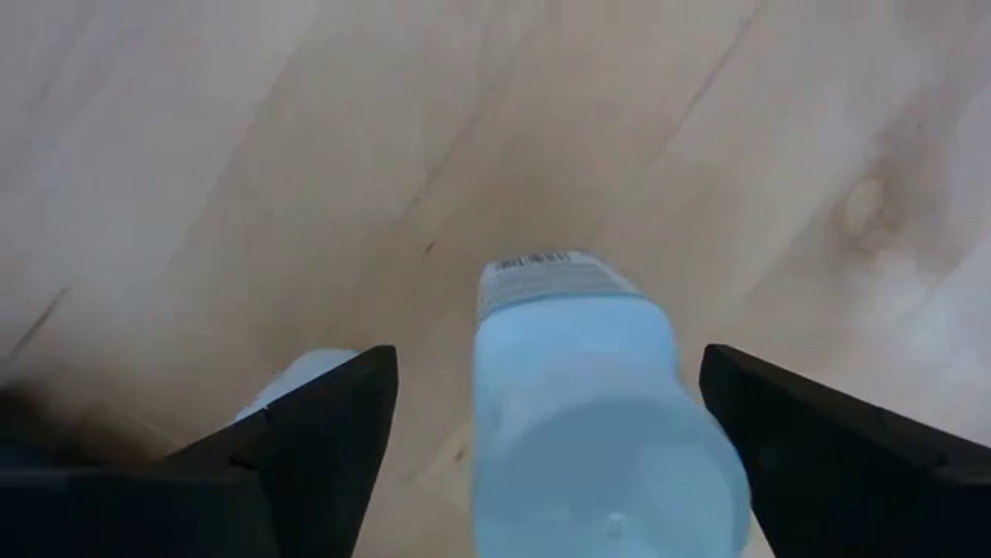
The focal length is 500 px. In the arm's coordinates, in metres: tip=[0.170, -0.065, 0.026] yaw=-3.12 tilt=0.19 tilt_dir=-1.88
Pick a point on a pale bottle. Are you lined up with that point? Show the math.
Pale bottle: pixel (595, 419)
Spot straight below the gripper: (546, 371)
Offset right in the image ≈ -0.001 m
Offset up in the image ≈ 0.010 m, ignoring height (the point only appears below the landing spot because of the viewpoint)
Image right, in the arm's axes = (cos(yaw), sin(yaw)) = (cos(-3.12), sin(-3.12)) = (-1.000, -0.022)
Image up, in the arm's axes = (-sin(yaw), cos(yaw)) = (0.022, -1.000)
Move = offset right × image right + offset up × image up = -0.001 × (-1.000, -0.022) + 0.010 × (0.022, -1.000) = (0.001, -0.010) m
Target = tip + move = (0.170, -0.065) + (0.001, -0.010) = (0.171, -0.075) m
Length of the move = √(0.001² + (-0.010)²) = 0.010 m
Lined up (within 0.02 m)? 0.010 < 0.02, so yes
